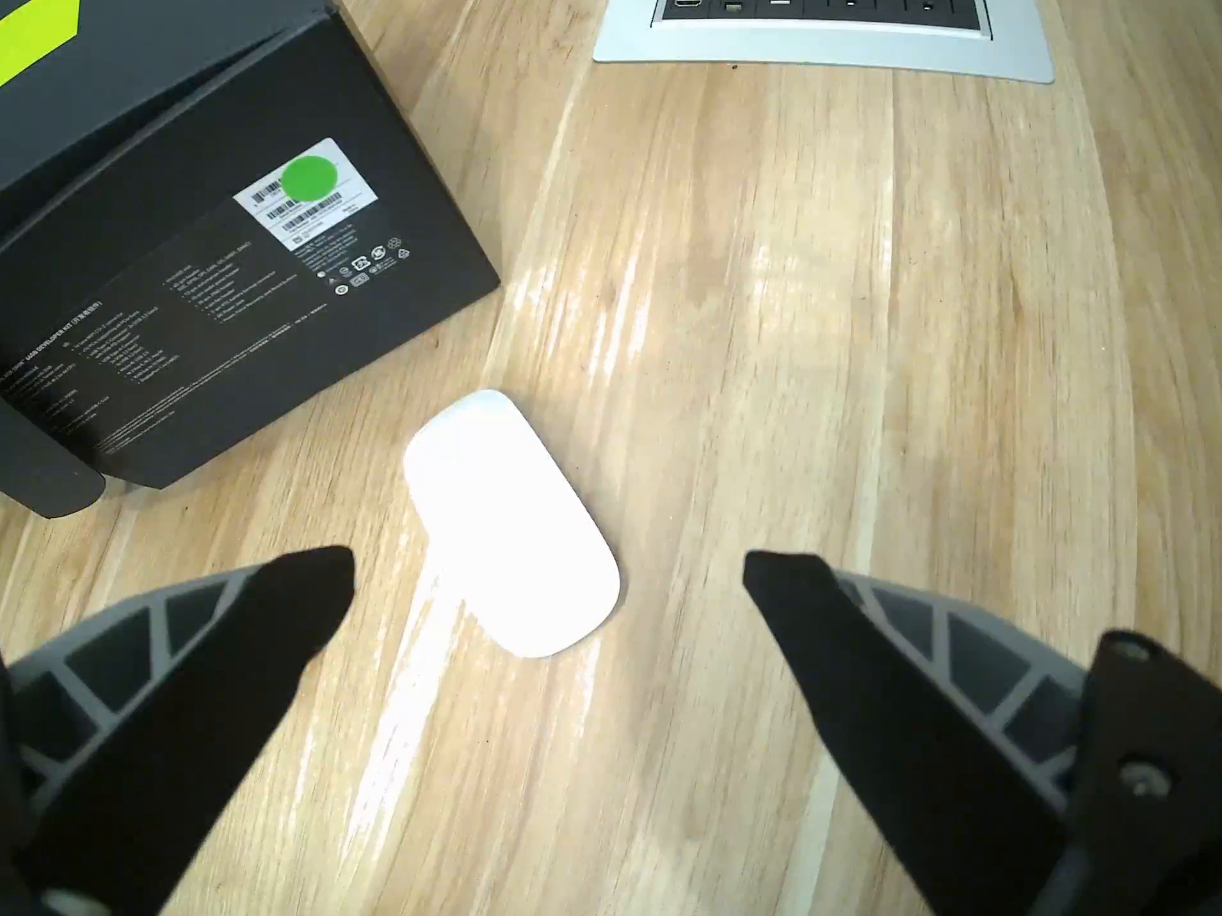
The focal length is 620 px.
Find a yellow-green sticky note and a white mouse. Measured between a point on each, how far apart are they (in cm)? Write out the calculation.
Yellow-green sticky note: pixel (43, 23), depth ≈ 20.4 cm
White mouse: pixel (516, 539), depth ≈ 24.7 cm
Gap in the image plane ≈ 27.7 cm
Depth gap = 24.7 - 20.4 = 4.3 cm
Distance = √(gap in the image plane² + depth gap²) = √(27.7² + 4.3²) = 28.0 cm
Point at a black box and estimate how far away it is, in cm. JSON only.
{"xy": [152, 203], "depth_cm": 18.0}
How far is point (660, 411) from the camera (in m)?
0.258
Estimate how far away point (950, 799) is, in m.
0.060
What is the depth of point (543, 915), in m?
0.197
